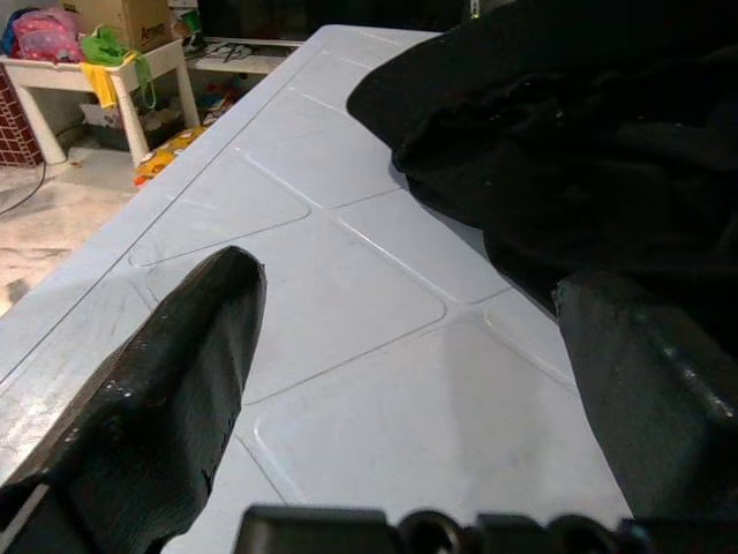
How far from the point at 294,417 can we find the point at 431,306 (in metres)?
0.083

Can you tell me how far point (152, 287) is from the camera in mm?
222

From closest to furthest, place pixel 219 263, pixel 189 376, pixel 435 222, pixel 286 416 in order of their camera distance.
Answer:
1. pixel 189 376
2. pixel 219 263
3. pixel 286 416
4. pixel 435 222

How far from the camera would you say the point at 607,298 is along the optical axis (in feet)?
0.275

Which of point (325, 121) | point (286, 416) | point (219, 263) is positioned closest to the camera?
point (219, 263)

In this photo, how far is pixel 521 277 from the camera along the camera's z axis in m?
0.218

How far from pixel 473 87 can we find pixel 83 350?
0.221 meters

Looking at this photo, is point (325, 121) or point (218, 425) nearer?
point (218, 425)

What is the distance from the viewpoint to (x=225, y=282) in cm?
8.2

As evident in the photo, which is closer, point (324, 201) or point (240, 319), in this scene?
point (240, 319)

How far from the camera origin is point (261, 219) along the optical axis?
0.900ft

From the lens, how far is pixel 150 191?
0.289 metres

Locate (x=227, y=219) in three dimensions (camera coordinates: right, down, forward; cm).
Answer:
(-8.0, -3.1, 27.2)

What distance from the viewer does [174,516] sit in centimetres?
6.7

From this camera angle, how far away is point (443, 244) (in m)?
0.244

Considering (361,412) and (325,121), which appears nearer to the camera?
(361,412)

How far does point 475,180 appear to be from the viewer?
240 millimetres

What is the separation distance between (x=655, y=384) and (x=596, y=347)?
16 mm

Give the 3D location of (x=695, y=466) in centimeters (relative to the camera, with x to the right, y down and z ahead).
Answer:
(4.4, 2.6, 6.3)

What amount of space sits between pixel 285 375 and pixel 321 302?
42 millimetres

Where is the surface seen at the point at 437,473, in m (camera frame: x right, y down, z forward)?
(0.024, 0.068, 0.161)

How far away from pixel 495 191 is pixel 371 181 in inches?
4.13

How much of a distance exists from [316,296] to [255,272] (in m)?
0.131
